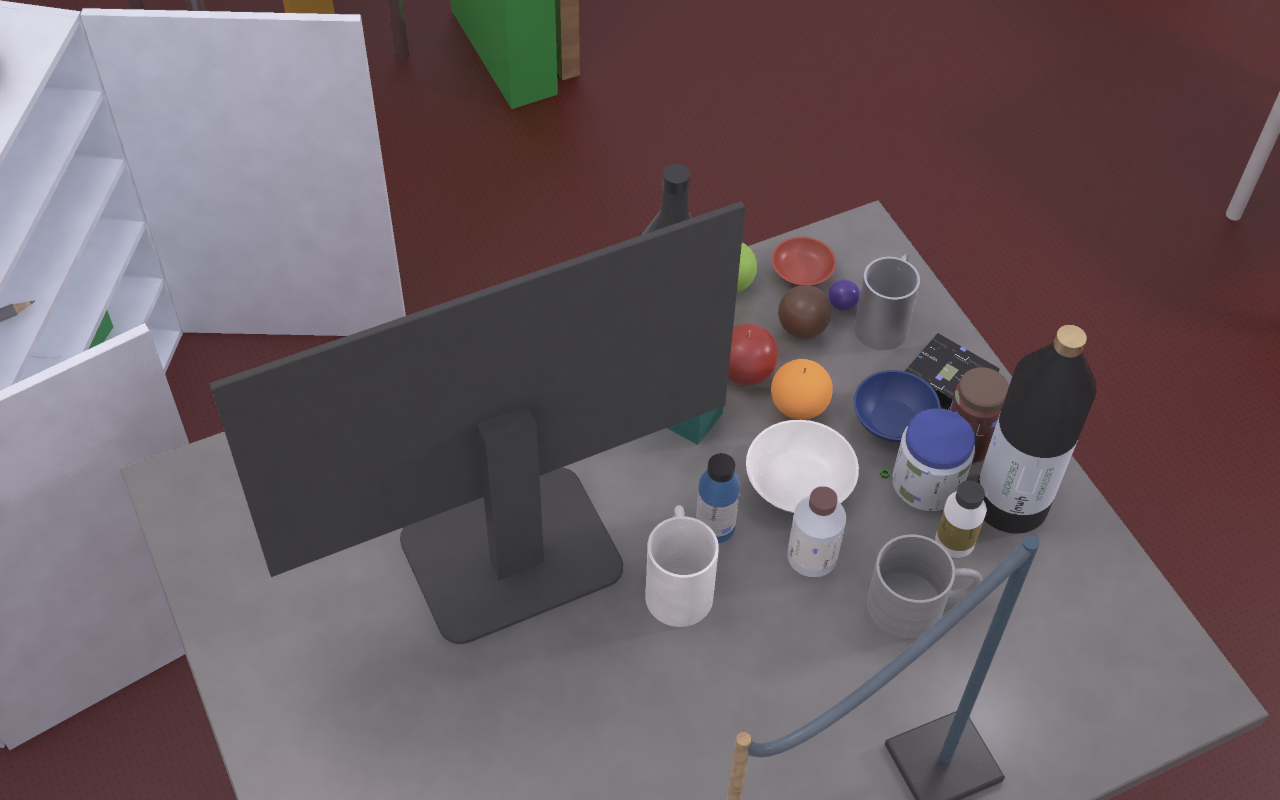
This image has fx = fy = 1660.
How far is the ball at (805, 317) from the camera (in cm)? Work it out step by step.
Actual span: about 6.5 cm
Opposite edges: (805, 285), (805, 338)
Apparent span = 338 - 285 = 53 px
Depth = focal length * actual span / apparent span = 1660 * 6.5 / 53 = 203.6 cm
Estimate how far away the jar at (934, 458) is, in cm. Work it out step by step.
Actual span: about 11.9 cm
Opposite edges: (920, 508), (948, 410)
Apparent span = sqrt((948 - 920)^2 + (508 - 410)^2) = 102 px
Depth = focal length * actual span / apparent span = 1660 * 11.9 / 102 = 193.7 cm
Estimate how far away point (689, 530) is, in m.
1.814
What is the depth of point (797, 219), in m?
3.045
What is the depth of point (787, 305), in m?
2.046
